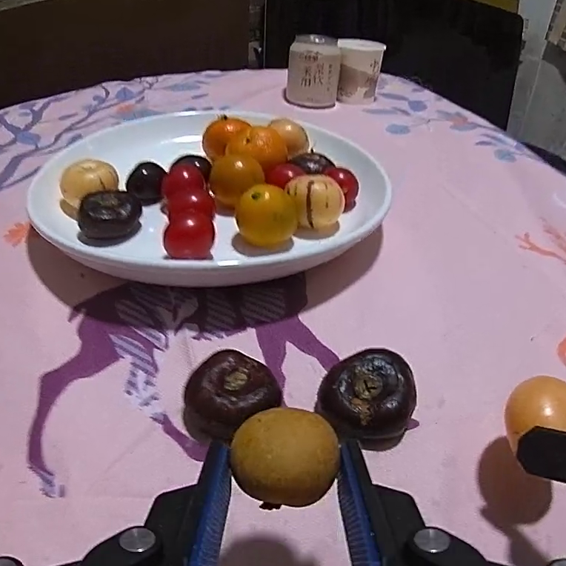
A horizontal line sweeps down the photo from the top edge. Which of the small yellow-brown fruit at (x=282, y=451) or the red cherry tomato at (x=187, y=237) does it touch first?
the red cherry tomato
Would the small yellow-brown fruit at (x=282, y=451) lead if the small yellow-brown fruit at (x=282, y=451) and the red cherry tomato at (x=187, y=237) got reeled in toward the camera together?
yes
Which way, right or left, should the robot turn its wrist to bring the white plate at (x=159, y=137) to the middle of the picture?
left
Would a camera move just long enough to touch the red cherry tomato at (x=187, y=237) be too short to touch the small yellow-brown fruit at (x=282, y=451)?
no
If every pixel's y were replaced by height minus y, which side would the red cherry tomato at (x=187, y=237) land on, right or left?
left
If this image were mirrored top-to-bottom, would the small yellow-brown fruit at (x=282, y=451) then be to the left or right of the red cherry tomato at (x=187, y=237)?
right
